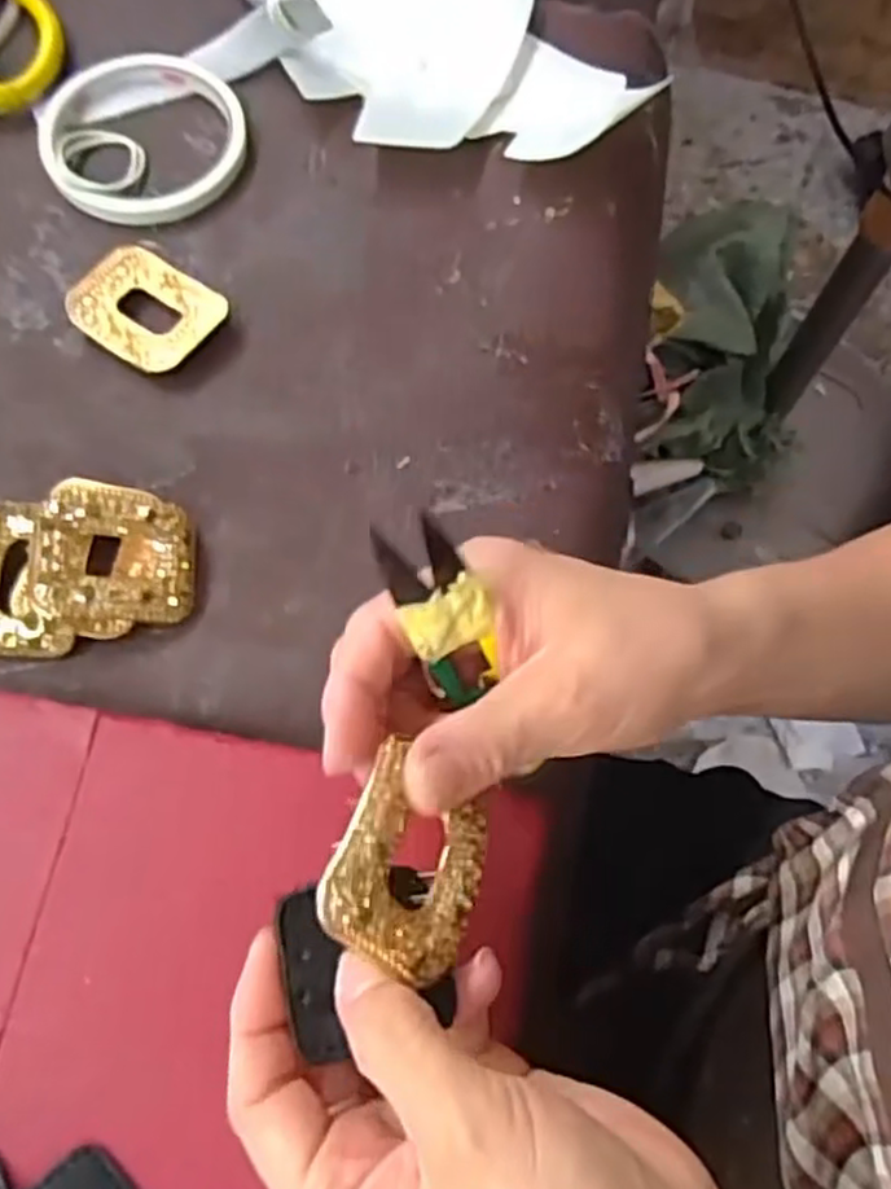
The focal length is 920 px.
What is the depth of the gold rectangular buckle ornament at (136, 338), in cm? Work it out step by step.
Edge pixels: (86, 274), (200, 345)
True size ≈ 5.6 cm
Size in pixels = sqrt((200 - 86)^2 + (345 - 274)^2) = 134 px
Distance from the camera = focal length * true size / size in pixels = 920 * 5.6 / 134 = 38.4 cm
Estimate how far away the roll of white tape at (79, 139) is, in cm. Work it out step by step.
Edge pixels: (37, 140), (247, 140)
True size ≈ 9.6 cm
Size in pixels = 247 - 37 = 210 px
Distance from the camera = focal length * true size / size in pixels = 920 * 9.6 / 210 = 42.1 cm
